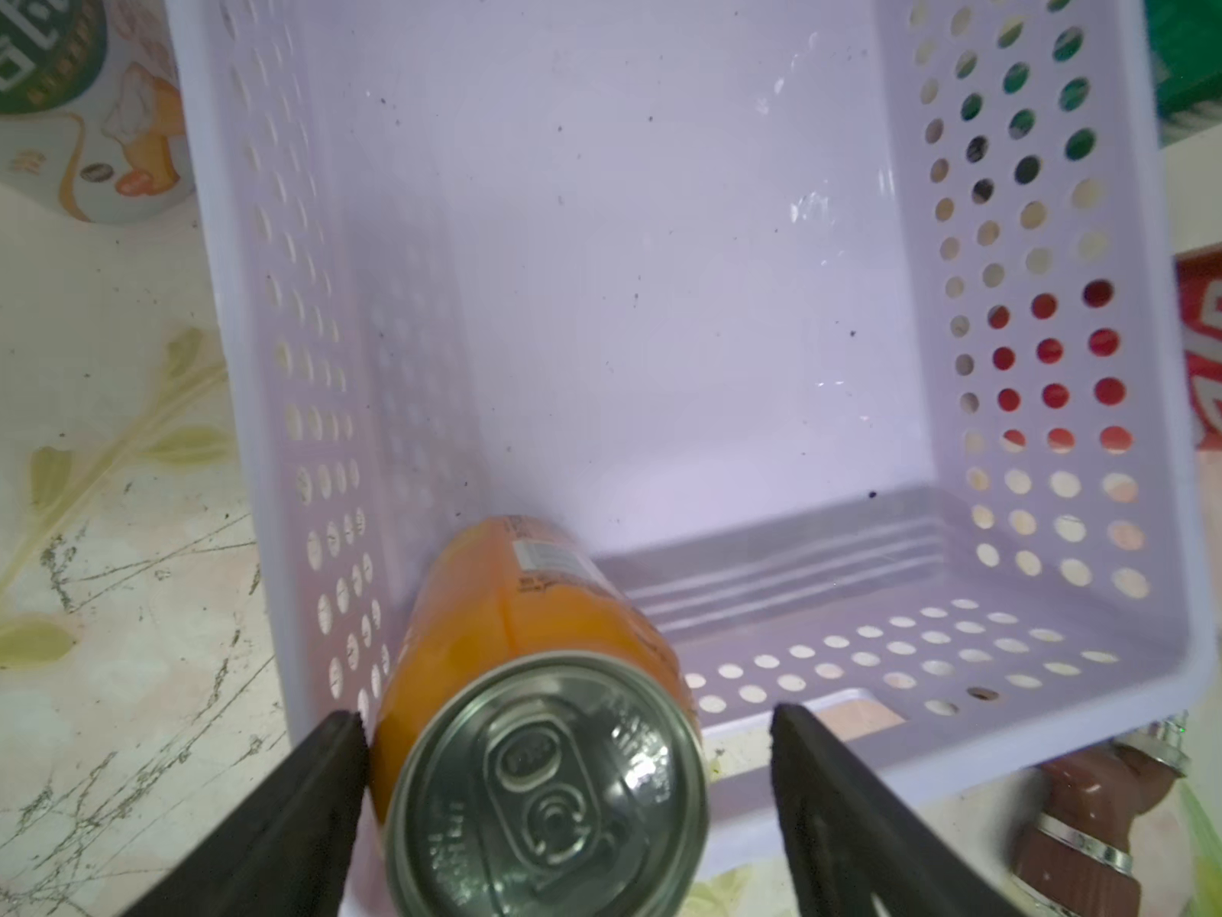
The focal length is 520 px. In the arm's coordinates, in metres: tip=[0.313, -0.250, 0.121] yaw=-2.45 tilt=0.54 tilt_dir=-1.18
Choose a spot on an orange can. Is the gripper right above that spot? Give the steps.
Orange can: pixel (538, 762)
Going straight down, the gripper lands at: (567, 738)
Error right in the picture: about -0.007 m
Error up in the picture: about 0.002 m
Picture right, in the arm's axes = (cos(yaw), sin(yaw)) = (cos(-2.45), sin(-2.45)) = (-0.770, -0.638)
Picture up, in the arm's axes = (-sin(yaw), cos(yaw)) = (0.638, -0.770)
Move = error right * picture right + error up * picture up = -0.007 * (-0.770, -0.638) + 0.002 * (0.638, -0.770) = (0.007, 0.003) m
Target = tip + move = (0.313, -0.250) + (0.007, 0.003) = (0.320, -0.247) m
Distance to move = sqrt(0.007^2 + 0.003^2) = 0.008 m
Lined up (within 0.02 m)? 0.008 < 0.02, so yes
